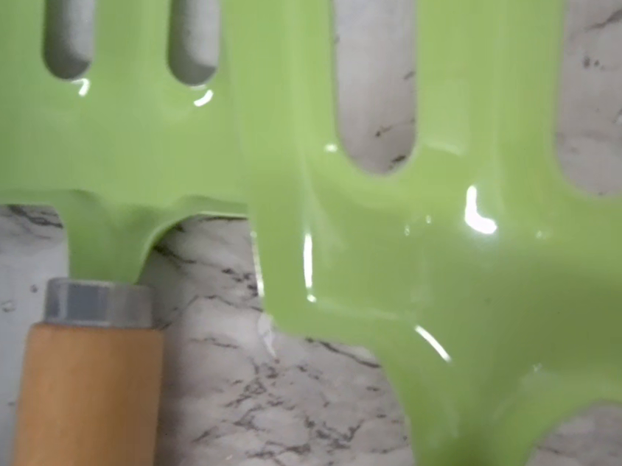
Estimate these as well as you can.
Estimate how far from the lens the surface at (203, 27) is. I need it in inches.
roughly 4.8 in

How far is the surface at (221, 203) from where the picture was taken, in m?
roughly 0.114 m

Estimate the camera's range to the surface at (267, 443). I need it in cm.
roughly 11.2 cm

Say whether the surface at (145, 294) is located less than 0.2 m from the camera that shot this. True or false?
true

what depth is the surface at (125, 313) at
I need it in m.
roughly 0.107 m

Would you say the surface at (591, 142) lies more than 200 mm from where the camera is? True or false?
false

